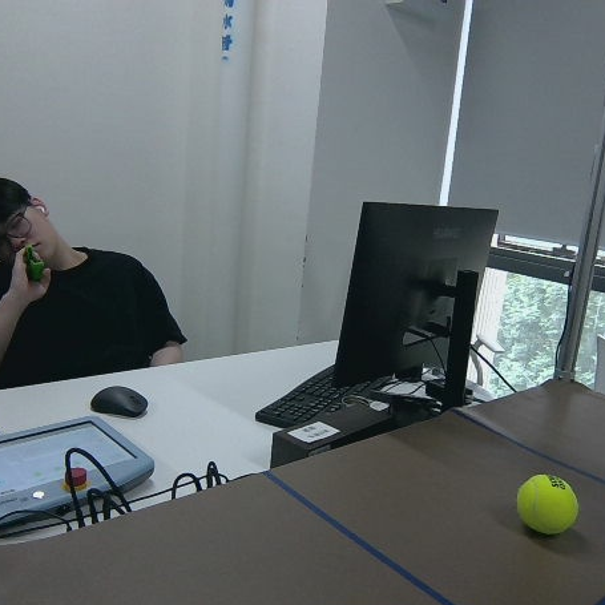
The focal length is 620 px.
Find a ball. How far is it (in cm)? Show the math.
Location: (547, 501)
Edge pixels: (517, 504), (577, 504)
Size in the image = 577 − 517 = 60 px
Actual size ≈ 6.7 cm
Depth = focal length × actual size / size in the image = 620 × 6.7 / 60 = 69.2 cm
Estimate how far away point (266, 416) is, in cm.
120.0
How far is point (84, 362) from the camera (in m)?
1.543
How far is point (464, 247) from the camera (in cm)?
126.0
